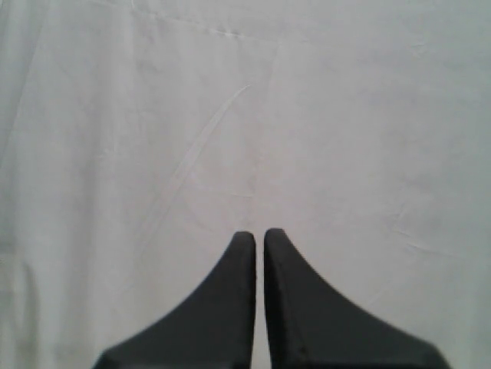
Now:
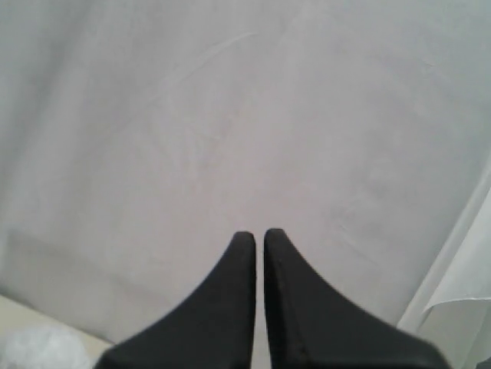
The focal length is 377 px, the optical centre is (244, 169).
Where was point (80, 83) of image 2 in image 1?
[115, 193]
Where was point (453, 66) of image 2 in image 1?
[444, 39]
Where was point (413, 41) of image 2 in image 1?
[394, 34]
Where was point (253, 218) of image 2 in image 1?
[311, 256]
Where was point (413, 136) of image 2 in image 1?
[434, 119]
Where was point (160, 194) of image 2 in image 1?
hidden
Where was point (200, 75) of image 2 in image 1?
[212, 145]
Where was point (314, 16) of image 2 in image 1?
[292, 52]
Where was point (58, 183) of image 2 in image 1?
[127, 287]
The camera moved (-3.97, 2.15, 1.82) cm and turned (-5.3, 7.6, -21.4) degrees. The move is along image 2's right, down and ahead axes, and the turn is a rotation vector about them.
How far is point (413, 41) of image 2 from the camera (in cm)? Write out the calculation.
Same point in image 1: (394, 34)
Lens distortion: small
Without the rotation = (394, 34) rotated by (5.3, -7.6, 21.4) degrees = (387, 57)
Disparity in x = 387 − 413 = -26 px
Pixels from centre = 387 − 244 = 143 px
Depth = (focal length × move right − pixels from centre × move ahead) ÷ disparity = (377 × (-3.97) − 143 × 1.82) ÷ (-26) = (-1496.69 − 260.26) ÷ (-26) = -1756.95 ÷ (-26) = 67.6 cm
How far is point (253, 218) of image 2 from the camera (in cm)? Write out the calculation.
Same point in image 1: (311, 256)
Lens distortion: small
Without the rotation = (311, 256) rotated by (5.3, -7.6, 21.4) degrees = (232, 229)
Disparity in x = 232 − 253 = -21 px
Pixels from centre = 232 − 244 = -12 px
Depth = (focal length × move right − pixels from centre × move ahead) ÷ disparity = (377 × (-3.97) − (-12) × 1.82) ÷ (-21) = (-1496.69 − (-21.84)) ÷ (-21) = -1474.85 ÷ (-21) = 70.2 cm
